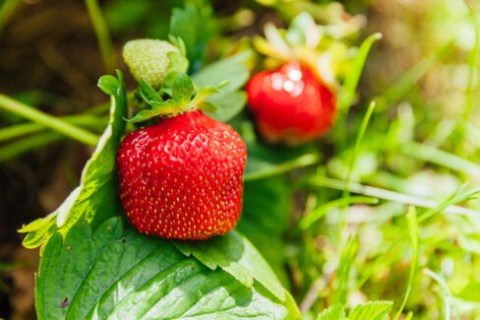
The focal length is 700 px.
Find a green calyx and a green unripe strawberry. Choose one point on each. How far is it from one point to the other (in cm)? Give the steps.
Green calyx: pixel (173, 97), depth: about 18.6 cm
Green unripe strawberry: pixel (149, 59), depth: about 19.3 cm
Offset across the image: about 1.3 cm
Depth offset = 19.3 - 18.6 = 0.7 cm
Distance = sqrt(offset across the image^2 + depth offset^2) = sqrt(1.3^2 + 0.7^2) = 1.5 cm
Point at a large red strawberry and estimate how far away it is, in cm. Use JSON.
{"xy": [180, 163], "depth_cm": 18.4}
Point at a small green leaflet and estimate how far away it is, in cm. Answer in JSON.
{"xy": [93, 177], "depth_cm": 17.8}
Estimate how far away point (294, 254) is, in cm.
24.5
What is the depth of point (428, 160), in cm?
27.0
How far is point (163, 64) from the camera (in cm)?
19.4
